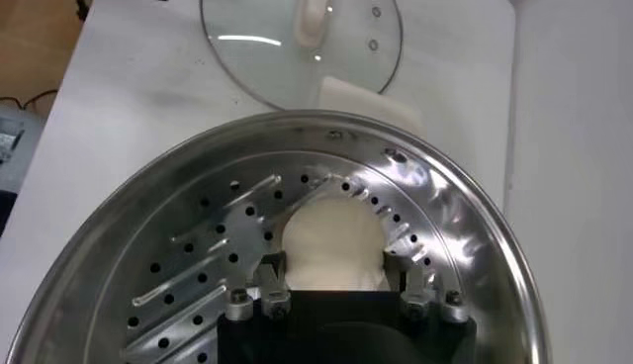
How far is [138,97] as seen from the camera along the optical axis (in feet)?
1.227

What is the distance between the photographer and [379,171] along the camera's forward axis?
25.5 cm

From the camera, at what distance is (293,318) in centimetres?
14.4

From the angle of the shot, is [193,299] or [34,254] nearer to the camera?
[193,299]

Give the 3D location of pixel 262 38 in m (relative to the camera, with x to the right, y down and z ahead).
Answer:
(-0.074, -0.188, 0.417)

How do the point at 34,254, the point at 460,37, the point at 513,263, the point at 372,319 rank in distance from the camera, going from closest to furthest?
the point at 372,319 → the point at 513,263 → the point at 34,254 → the point at 460,37

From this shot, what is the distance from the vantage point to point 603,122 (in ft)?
1.243

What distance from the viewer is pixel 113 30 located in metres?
0.379

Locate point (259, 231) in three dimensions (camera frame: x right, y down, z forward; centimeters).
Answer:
(-4.8, 3.8, 25.6)

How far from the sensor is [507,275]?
213mm

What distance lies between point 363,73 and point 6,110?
87.8 centimetres

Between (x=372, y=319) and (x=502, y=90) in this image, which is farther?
(x=502, y=90)

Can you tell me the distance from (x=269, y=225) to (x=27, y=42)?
1240 mm

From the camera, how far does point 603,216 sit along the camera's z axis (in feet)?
1.171

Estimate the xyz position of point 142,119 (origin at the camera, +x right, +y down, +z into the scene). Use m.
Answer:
(-0.204, -0.074, 0.371)

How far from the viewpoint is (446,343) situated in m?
0.135

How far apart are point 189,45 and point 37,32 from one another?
1.004 metres

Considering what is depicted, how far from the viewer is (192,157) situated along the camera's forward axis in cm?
21.7

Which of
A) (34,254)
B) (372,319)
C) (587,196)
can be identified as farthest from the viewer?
(587,196)

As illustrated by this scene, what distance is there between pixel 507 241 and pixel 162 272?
0.244 meters

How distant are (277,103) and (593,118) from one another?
1.275 feet

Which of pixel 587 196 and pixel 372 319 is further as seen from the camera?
pixel 587 196

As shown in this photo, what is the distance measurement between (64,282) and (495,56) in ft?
1.970
